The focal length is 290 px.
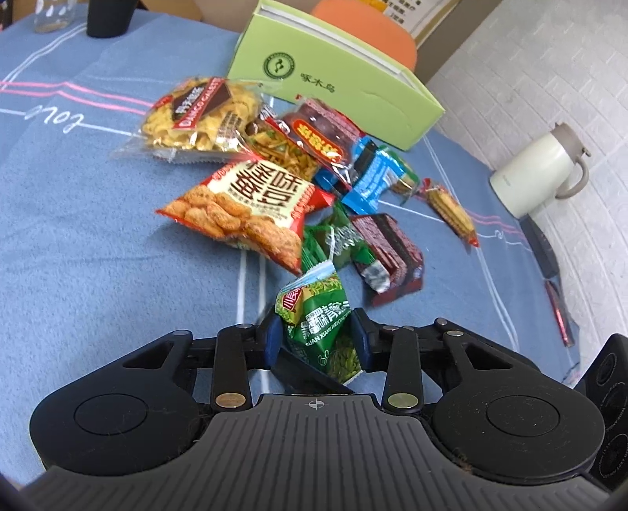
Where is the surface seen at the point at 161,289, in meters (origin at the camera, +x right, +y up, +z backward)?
(-0.088, -0.023, -0.143)

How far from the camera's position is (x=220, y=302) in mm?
159

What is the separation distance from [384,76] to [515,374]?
1.119ft

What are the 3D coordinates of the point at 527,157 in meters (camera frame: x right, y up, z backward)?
(0.474, 0.207, -0.526)

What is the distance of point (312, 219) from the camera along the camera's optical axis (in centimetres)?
23.3

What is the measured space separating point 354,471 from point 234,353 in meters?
0.05

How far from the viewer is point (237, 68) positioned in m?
0.27

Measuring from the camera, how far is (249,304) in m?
0.17

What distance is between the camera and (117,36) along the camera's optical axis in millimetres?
236

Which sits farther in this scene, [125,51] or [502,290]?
[502,290]

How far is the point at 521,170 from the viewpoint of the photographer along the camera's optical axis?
53.7 centimetres

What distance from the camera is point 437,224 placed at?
0.34 metres

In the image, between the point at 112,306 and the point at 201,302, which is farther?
the point at 201,302

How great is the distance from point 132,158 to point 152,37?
10.01 inches

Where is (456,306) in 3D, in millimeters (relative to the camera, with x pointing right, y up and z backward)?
(139, -61, -273)

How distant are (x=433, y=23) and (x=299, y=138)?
112.2 cm

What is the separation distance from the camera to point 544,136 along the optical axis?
1.615 feet

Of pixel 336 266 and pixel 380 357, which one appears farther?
pixel 336 266

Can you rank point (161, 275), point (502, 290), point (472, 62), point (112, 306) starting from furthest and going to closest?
point (472, 62), point (502, 290), point (161, 275), point (112, 306)

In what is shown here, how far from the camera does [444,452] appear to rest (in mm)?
44

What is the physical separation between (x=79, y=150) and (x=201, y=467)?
21.9 cm

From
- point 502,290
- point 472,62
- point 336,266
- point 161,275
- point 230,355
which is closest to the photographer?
point 230,355

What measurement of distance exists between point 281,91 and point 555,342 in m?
0.60
